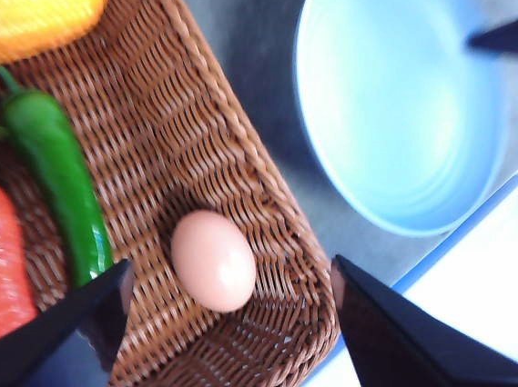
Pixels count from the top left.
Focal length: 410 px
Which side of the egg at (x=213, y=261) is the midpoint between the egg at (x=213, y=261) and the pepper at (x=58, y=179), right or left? Left
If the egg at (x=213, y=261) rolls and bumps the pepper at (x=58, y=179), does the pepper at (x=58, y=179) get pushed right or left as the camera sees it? Left
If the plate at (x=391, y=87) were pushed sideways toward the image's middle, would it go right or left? Left
